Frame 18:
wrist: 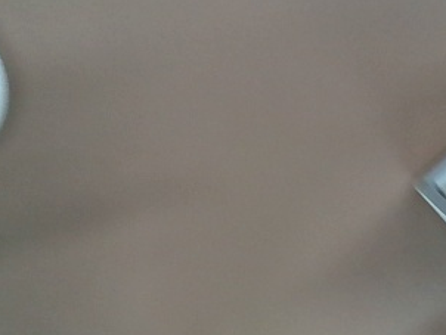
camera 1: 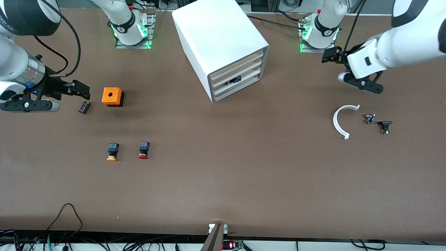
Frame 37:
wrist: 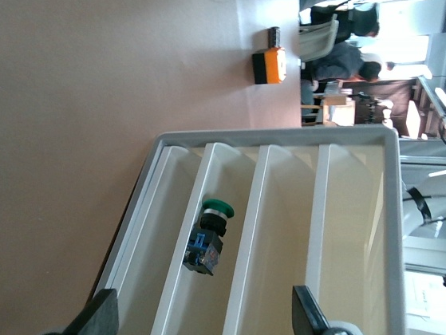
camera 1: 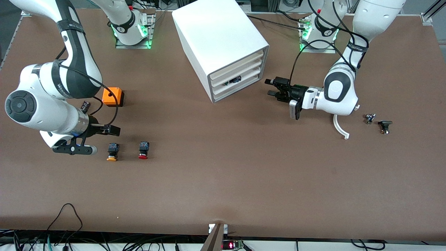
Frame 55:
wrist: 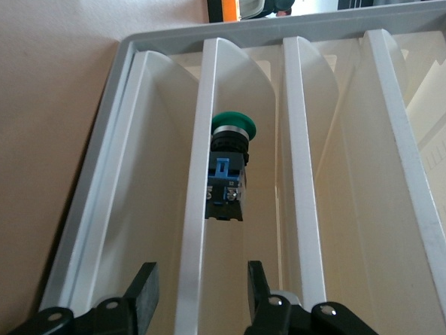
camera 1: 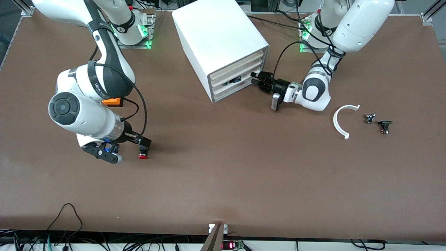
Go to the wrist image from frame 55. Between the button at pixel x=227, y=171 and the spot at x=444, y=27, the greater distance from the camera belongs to the spot at x=444, y=27.
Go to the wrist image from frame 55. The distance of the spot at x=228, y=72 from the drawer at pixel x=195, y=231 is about 0.15m.
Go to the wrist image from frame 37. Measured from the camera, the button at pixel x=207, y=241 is 0.32m away.
